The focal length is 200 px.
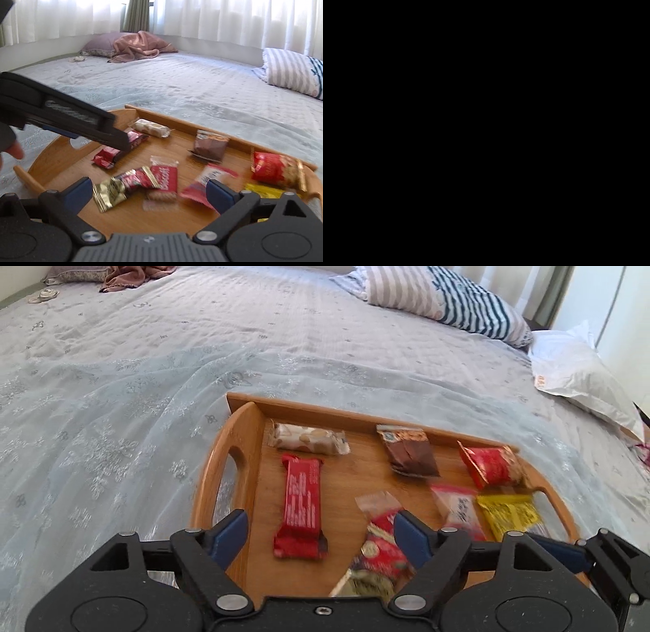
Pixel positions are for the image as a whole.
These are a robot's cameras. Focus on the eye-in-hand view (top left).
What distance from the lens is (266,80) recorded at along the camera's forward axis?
904 millimetres

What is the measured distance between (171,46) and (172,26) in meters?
0.223

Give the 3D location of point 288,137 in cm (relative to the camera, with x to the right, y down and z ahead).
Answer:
(28.1, 1.4, 37.0)

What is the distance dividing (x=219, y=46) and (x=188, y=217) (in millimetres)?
1521

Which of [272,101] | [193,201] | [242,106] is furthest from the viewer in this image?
[272,101]

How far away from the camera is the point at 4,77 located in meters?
0.092

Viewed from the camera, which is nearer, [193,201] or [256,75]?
[193,201]

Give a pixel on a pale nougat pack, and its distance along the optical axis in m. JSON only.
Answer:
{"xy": [150, 127], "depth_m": 0.327}

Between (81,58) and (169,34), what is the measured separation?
0.862 metres

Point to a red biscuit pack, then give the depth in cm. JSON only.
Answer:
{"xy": [164, 179], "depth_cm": 23.0}

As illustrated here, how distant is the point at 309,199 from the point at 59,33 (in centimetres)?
133.3

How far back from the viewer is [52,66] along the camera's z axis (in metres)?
0.881

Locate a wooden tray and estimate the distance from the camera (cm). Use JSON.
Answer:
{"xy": [173, 122], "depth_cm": 35.0}

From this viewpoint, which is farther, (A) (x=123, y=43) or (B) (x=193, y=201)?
(A) (x=123, y=43)

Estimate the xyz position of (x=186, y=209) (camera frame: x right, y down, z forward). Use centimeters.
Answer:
(2.8, 8.5, 20.3)

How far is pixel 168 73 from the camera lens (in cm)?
80.6

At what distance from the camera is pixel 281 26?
1.114 meters

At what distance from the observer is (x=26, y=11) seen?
0.716m

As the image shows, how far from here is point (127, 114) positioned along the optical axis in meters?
0.358

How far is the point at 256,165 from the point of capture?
9.46 inches

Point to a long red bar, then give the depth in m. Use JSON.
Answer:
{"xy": [109, 155], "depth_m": 0.255}

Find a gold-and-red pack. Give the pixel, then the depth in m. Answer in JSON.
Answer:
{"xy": [123, 186], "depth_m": 0.209}
